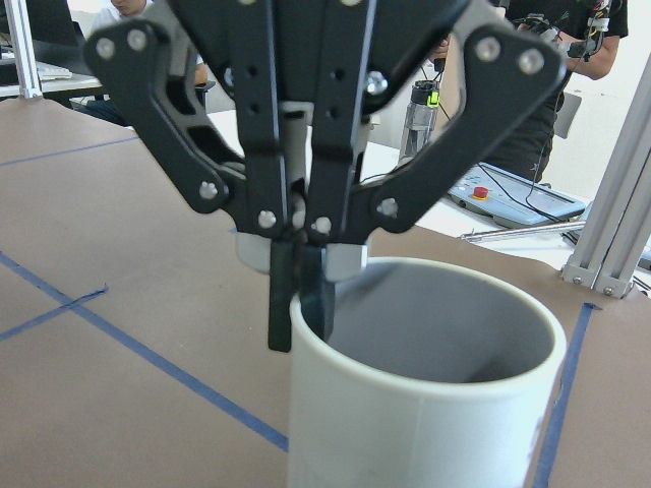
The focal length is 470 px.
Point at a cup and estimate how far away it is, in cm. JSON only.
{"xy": [425, 390], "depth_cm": 10.3}
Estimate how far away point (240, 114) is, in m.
0.118
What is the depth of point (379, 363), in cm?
17.7
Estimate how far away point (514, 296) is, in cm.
14.9
